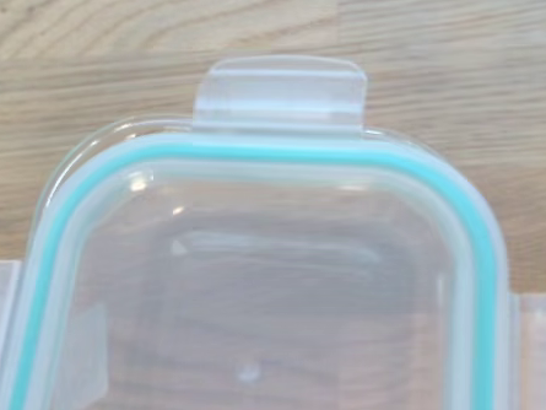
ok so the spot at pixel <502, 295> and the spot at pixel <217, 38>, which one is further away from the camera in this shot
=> spot at pixel <217, 38>
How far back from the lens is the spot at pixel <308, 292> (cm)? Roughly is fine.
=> 25
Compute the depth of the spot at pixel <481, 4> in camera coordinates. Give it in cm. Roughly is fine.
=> 27
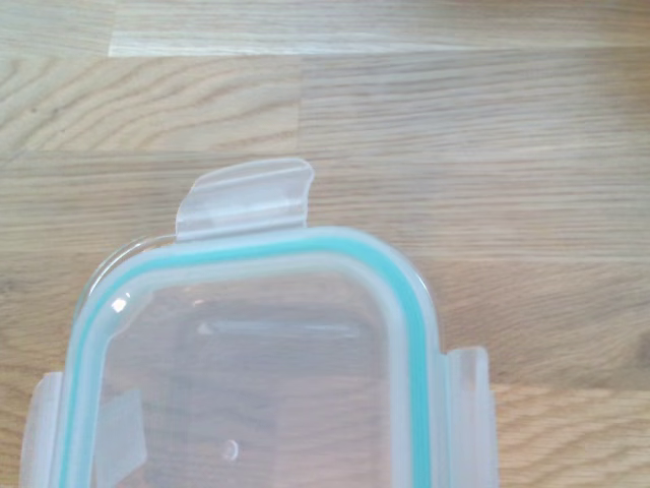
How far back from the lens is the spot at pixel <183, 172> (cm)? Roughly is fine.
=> 29
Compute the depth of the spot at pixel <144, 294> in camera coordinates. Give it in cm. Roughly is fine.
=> 27
